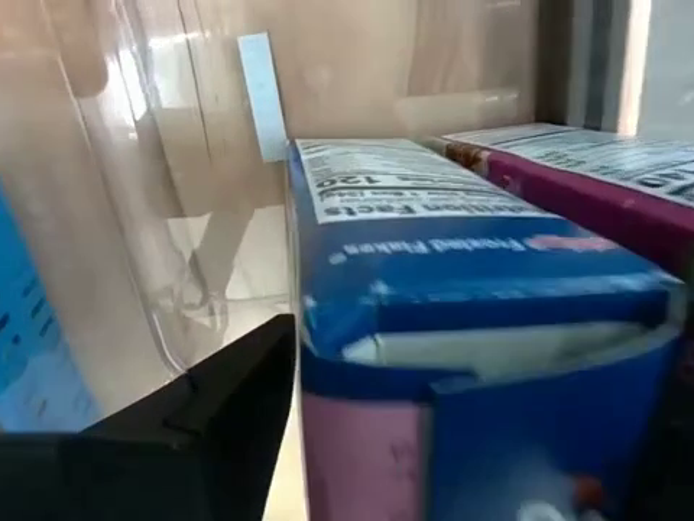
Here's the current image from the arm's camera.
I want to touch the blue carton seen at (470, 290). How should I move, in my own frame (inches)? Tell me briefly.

0.0 in to the right, 1.4 in up and 1.9 in back in the hand's frame.

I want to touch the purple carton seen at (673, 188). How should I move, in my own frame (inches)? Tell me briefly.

1.6 in to the right, 1.5 in up and 0.7 in back in the hand's frame.

